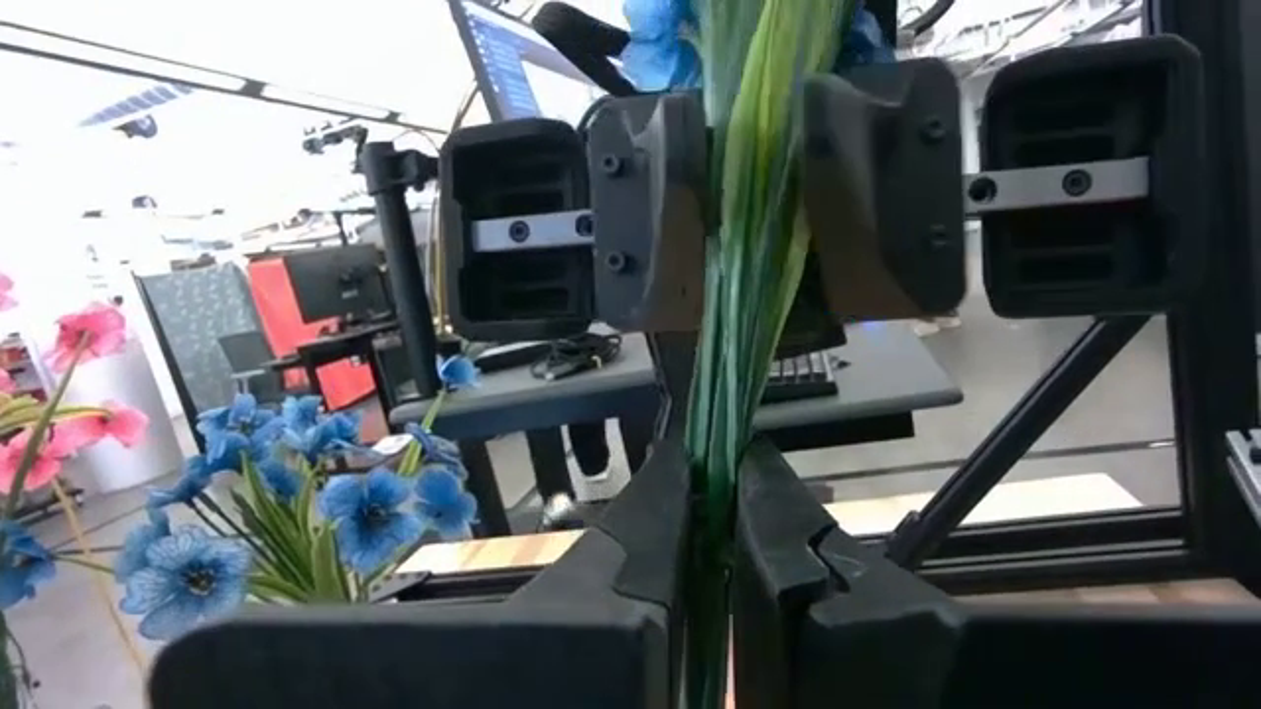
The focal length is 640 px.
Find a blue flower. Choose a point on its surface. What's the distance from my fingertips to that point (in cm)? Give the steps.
Where the fingertips would meet: pixel (695, 472), depth ~ 11.0 cm
Blue flower: pixel (361, 501), depth ~ 21.5 cm
Forward = object depth - fingertip depth = 21.5 - 11.0 = 10.5 cm
Right of the fingertips ~ -10.3 cm
Down from the fingertips ~ 2.9 cm
Straight-line distance = sqrt(forward**2 + right**2 + down**2) = sqrt(10.5**2 + (-10.3)**2 + 2.9**2) = 15.0 cm
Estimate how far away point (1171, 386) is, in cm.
44.1
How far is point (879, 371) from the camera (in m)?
0.917
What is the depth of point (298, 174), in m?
4.539
